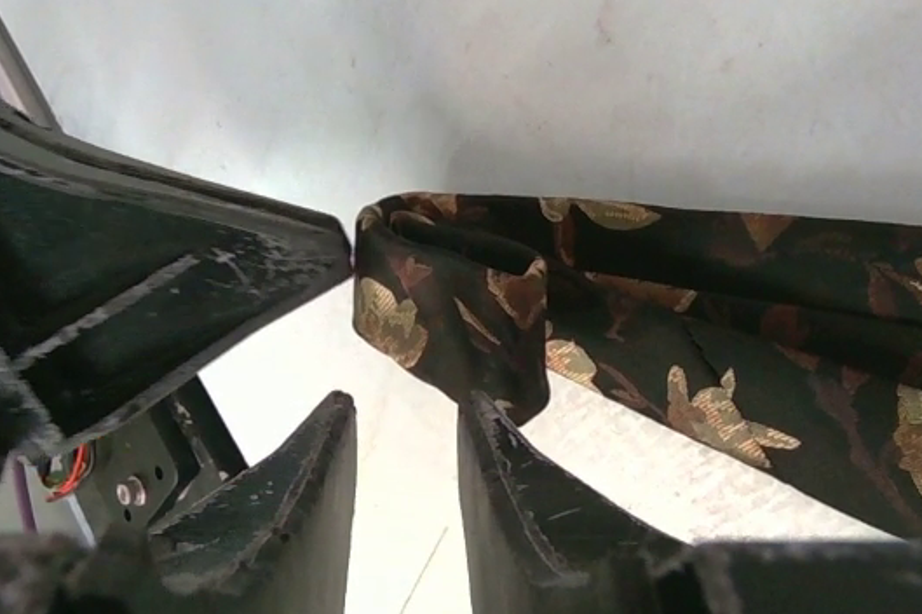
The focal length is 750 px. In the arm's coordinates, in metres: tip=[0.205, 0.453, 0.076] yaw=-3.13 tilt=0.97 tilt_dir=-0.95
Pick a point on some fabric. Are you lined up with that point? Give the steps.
Fabric: at (901, 361)
Going straight down, the gripper lands at: (553, 358)
Offset right in the picture ≈ 0.076 m
Offset up in the picture ≈ 0.007 m
Picture right, in the arm's axes = (cos(yaw), sin(yaw)) = (cos(-3.13), sin(-3.13)) = (-1.000, -0.012)
Picture up, in the arm's axes = (-sin(yaw), cos(yaw)) = (0.012, -1.000)
Move = offset right · picture right + offset up · picture up = 0.076 · (-1.000, -0.012) + 0.007 · (0.012, -1.000) = (-0.076, -0.008) m
Target = tip + move = (0.205, 0.453) + (-0.076, -0.008) = (0.129, 0.445) m
Length of the move = √((-0.076)² + (-0.008)²) = 0.076 m
Lined up (within 0.02 m)? 0.076 ≥ 0.02, so no
